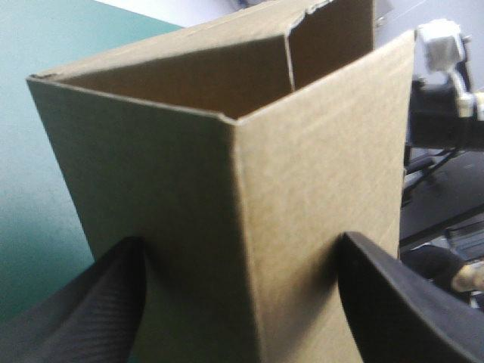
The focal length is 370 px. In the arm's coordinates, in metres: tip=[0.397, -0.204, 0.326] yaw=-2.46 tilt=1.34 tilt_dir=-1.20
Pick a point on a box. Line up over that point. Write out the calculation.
Box: at (302, 190)
Spot straight below the gripper: (243, 260)
Offset right in the picture ≈ -0.019 m (measured in the arm's xy plane; from this camera angle, the point appears right of the landing spot)
Offset up in the picture ≈ -0.004 m
Picture right, in the arm's axes = (cos(yaw), sin(yaw)) = (cos(-2.46), sin(-2.46)) = (-0.777, -0.630)
Picture up, in the arm's axes = (-sin(yaw), cos(yaw)) = (0.630, -0.777)
Move = offset right · picture right + offset up · picture up = -0.019 · (-0.777, -0.630) + (-0.004) · (0.630, -0.777) = (0.012, 0.015) m
Target = tip + move = (0.397, -0.204) + (0.012, 0.015) = (0.409, -0.189) m
Distance to move = √(0.012² + 0.015²) = 0.019 m
Lined up before moving (within 0.02 m)? 0.019 < 0.02, so yes
